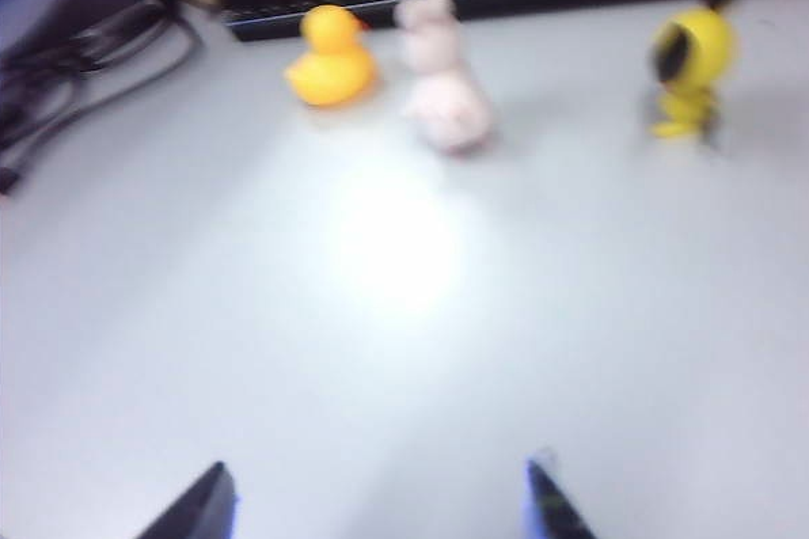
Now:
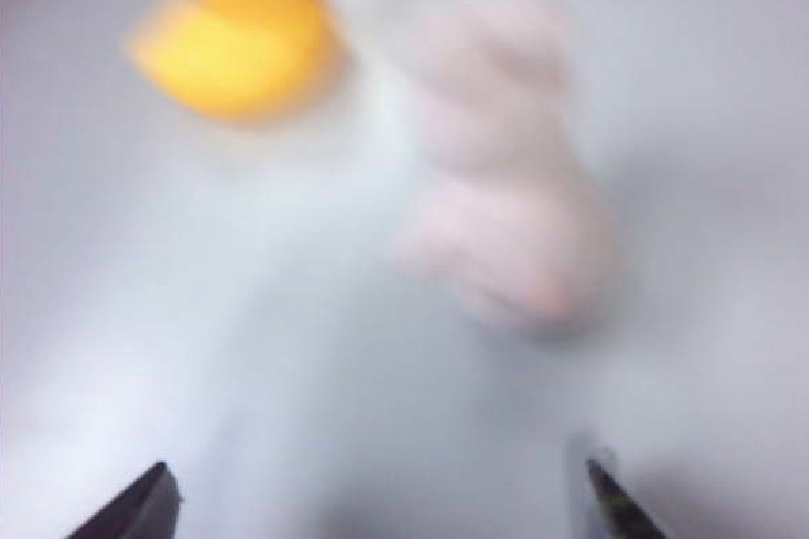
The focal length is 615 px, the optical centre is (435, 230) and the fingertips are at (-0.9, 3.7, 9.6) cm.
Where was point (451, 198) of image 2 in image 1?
[425, 85]
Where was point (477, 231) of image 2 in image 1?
[435, 95]
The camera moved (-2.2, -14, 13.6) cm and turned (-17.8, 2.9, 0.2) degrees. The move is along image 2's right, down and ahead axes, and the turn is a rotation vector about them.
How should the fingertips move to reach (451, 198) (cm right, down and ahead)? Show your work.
Same point in image 1: (425, 85)
Lens distortion: small
With the camera's turn undone = (425, 85) rotated by (17.8, -2.9, -0.2) degrees = (389, -141)
Shift in y = -141 - 198 = -339 px
Pixels from centre = -141 - 230 = -371 px
Depth = (focal length · move down - pixels from centre · move ahead) / shift = (615 · (-14) - (-371) · 13.6) / (-339) = (-8610 - (-5045.6)) / (-339) = -3564.4 / (-339) = 10.5 cm
Right of the camera = (x - centre x) · depth / focal length = (451 - 435) · 10.5 / 615 = 0.3 cm
Down from the camera = (y - centre y) · depth / focal length = (198 - 230) · 10.5 / 615 = -0.5 cm
From the fingertips = (right, down, depth) - fingertips = (0.3, -0.5, 10.5) - (-0.9, 3.7, 9.6) = (1.2, -4.2, 0.9) cm
If I closed now, would that point be between the fingertips? no
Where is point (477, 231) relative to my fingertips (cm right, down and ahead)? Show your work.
Same point in image 1: (435, 95)
Lens distortion: small
With the camera's turn undone = (435, 95) rotated by (17.8, -2.9, -0.2) degrees = (401, -128)
Shift in y = -128 - 231 = -359 px
Pixels from centre = -128 - 230 = -358 px
Depth = (focal length · move down - pixels from centre · move ahead) / shift = (615 · (-14) - (-358) · 13.6) / (-359) = (-8610 - (-4868.8)) / (-359) = -3741.2 / (-359) = 10.4 cm
Right of the camera = (x - centre x) · depth / focal length = (477 - 435) · 10.4 / 615 = 0.7 cm
Down from the camera = (y - centre y) · depth / focal length = (231 - 230) · 10.4 / 615 = 0.0 cm
From the fingertips = (right, down, depth) - fingertips = (0.7, 0.0, 10.4) - (-0.9, 3.7, 9.6) = (1.6, -3.7, 0.8) cm
If I closed now, would that point be between the fingertips? no
